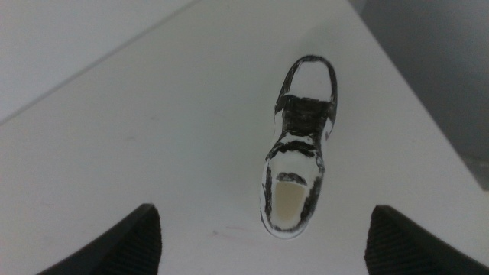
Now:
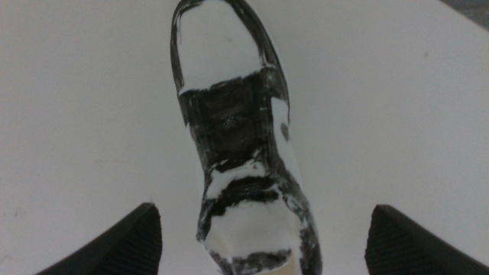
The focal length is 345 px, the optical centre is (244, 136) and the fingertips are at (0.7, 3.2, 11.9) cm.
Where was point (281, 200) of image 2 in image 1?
[314, 158]
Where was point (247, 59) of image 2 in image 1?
[325, 95]
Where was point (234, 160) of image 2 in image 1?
[299, 133]
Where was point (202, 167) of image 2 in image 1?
[281, 129]
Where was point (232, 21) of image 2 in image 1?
[325, 75]
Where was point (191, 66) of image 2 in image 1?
[296, 85]
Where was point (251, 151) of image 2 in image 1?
[309, 133]
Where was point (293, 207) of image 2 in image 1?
[318, 162]
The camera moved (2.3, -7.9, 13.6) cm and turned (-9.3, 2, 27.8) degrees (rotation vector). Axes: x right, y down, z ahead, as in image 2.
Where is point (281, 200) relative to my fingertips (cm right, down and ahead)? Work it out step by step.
In image 1: (314, 158)
Lens distortion: small
Without the rotation = (314, 158) rotated by (9.3, -2, -27.8) degrees = (291, 72)
Shift in y = 72 - 200 = -128 px
Pixels from centre = 72 - 136 = -64 px
Depth = (focal length × move down - pixels from centre × move ahead) / shift = (345 × (-7.9) - (-64) × 13.6) / (-128) = (-2725.5 - (-870.4)) / (-128) = -1855.1 / (-128) = 14.5 cm
Right of the camera = (x - centre x) × depth / focal length = (281 - 244) × 14.5 / 345 = 1.6 cm
Down from the camera = (y - centre y) × depth / focal length = (200 - 136) × 14.5 / 345 = 2.7 cm
From the fingertips = (right, down, depth) - fingertips = (1.6, 2.7, 14.5) - (0.7, 3.2, 11.9) = (0.9, -0.5, 2.6) cm
Is that point where the fingertips would close? no
